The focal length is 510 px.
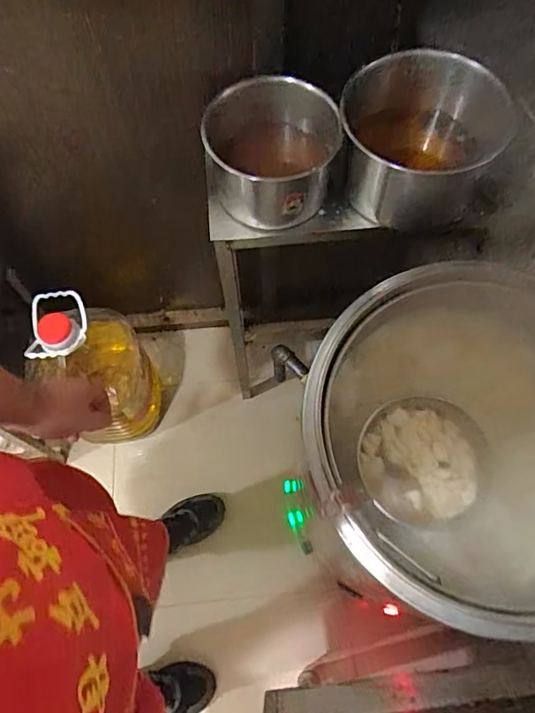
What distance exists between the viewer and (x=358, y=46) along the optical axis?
94.3 cm

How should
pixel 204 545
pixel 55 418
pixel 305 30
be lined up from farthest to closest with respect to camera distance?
pixel 204 545, pixel 305 30, pixel 55 418

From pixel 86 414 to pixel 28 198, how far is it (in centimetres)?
73.5

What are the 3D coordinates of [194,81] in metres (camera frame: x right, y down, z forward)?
(-0.136, -0.512, 0.950)

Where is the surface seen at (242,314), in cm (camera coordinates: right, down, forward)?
(-7.9, -13.2, 160.7)

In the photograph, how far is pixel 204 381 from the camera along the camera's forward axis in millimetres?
1603

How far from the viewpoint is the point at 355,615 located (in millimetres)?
1279

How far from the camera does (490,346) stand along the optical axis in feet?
2.612

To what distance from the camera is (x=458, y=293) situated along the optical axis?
78.9 cm

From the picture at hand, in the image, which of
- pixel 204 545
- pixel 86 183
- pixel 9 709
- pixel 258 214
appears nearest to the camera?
pixel 9 709

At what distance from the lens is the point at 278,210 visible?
0.770 m

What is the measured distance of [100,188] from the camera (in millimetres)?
1189

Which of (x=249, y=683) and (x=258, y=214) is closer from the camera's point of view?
(x=258, y=214)

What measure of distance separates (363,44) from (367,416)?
0.687 metres

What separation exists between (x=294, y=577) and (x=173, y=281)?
2.904 ft

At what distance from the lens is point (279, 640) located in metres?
1.286

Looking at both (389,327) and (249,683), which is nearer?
(389,327)

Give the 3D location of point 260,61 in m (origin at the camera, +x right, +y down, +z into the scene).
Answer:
(-0.012, -0.557, 0.963)

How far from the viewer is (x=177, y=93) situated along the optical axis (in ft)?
3.190

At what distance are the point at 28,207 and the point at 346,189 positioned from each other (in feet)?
2.584

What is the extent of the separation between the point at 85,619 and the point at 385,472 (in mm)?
468

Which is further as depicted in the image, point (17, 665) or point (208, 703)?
point (208, 703)

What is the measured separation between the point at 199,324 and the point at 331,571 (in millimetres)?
828
